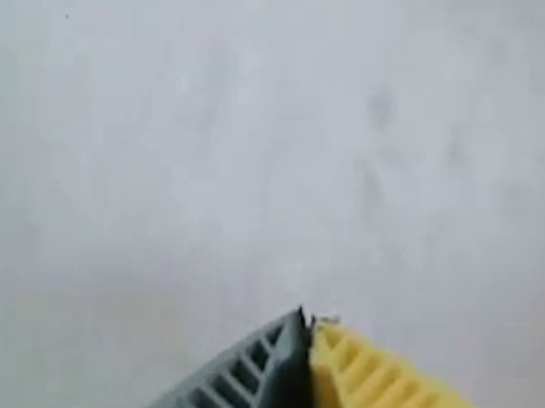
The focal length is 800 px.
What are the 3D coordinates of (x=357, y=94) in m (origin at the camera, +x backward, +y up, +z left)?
(-0.205, 0.028, -0.022)

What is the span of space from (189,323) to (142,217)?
0.099 ft

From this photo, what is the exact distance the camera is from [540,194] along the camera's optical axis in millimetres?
186

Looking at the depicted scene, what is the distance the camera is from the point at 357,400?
0.359ft

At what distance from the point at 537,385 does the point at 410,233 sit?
45mm

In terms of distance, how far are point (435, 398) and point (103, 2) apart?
162 mm

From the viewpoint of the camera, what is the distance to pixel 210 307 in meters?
0.19

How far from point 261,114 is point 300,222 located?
3.2cm

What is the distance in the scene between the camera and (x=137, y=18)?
224 millimetres

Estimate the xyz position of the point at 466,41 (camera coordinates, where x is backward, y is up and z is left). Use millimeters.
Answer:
(-206, 43, -51)

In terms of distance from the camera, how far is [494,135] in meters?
0.19

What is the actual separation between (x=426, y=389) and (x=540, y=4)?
135mm

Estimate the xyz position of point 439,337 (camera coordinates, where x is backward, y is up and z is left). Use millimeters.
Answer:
(-178, -30, -37)

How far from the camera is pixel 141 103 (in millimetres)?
214

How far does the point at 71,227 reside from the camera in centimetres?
20.4

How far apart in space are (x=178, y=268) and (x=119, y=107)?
0.160 ft

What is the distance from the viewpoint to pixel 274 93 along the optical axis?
209 millimetres

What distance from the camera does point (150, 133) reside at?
21.0 centimetres
